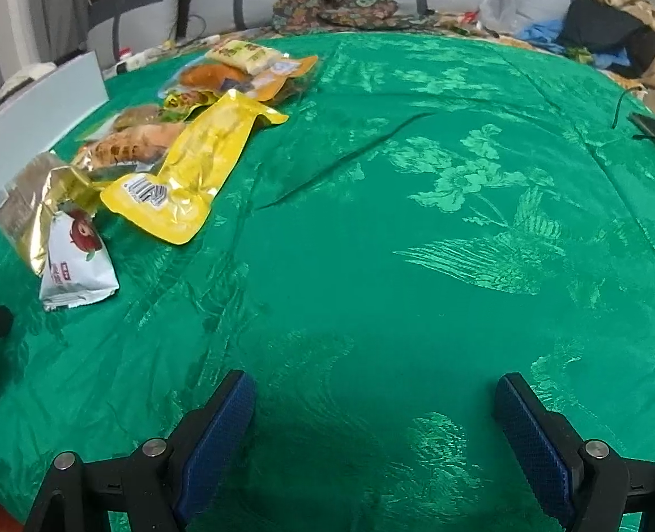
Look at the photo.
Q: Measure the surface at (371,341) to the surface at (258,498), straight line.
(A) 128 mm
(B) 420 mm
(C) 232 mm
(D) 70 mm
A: D
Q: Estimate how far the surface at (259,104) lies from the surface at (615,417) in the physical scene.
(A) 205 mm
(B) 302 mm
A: B
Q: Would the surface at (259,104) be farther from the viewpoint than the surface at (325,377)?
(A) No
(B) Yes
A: B
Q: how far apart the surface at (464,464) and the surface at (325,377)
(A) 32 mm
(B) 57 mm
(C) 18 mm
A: B
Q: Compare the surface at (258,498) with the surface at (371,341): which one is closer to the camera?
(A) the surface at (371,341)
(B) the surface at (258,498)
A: B
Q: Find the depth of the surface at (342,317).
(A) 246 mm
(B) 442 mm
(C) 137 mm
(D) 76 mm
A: C
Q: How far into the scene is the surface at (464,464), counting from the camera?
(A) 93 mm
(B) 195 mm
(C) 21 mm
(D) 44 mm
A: A
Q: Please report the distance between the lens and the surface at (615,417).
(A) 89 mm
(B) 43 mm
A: A
